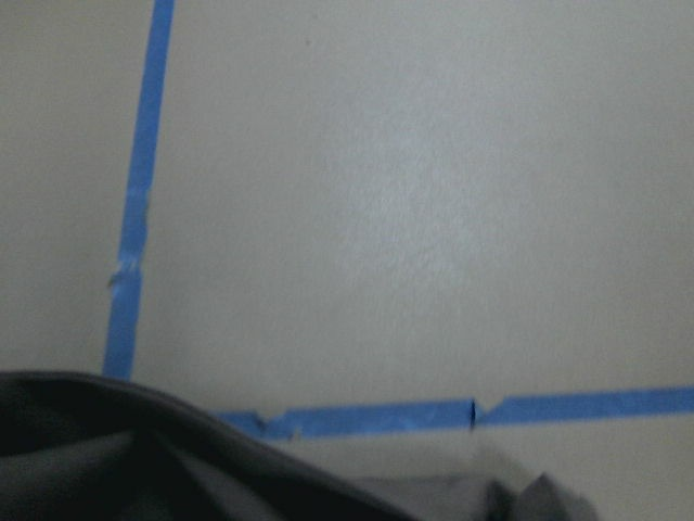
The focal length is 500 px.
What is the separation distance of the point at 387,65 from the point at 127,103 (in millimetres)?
129

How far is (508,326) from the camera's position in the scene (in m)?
0.199

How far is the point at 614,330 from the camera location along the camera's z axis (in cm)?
20.4

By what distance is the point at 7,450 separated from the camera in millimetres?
162

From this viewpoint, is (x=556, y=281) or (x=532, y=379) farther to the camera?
(x=556, y=281)

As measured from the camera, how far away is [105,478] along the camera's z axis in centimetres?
15.9

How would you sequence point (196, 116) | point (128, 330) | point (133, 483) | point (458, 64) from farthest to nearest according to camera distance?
point (458, 64) → point (196, 116) → point (128, 330) → point (133, 483)

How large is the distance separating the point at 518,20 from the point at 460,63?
57mm

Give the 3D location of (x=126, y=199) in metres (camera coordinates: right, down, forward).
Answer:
(-0.091, -0.024, 0.204)

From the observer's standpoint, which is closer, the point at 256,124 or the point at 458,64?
the point at 256,124

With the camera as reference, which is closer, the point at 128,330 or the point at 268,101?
the point at 128,330

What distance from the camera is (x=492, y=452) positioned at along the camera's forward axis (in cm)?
17.5

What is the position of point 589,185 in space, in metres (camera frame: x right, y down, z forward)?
(0.115, -0.035, 0.240)

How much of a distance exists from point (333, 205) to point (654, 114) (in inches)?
7.35

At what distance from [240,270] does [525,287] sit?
117 millimetres

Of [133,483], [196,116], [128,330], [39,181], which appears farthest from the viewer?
[196,116]

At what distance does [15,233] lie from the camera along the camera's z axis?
0.629 ft

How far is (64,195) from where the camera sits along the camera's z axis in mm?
202

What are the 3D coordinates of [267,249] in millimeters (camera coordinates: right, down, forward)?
(-33, -4, 202)

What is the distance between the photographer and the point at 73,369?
171mm

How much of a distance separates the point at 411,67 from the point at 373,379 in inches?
6.54

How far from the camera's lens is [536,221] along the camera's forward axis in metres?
0.225

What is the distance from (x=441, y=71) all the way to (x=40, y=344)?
22.1cm
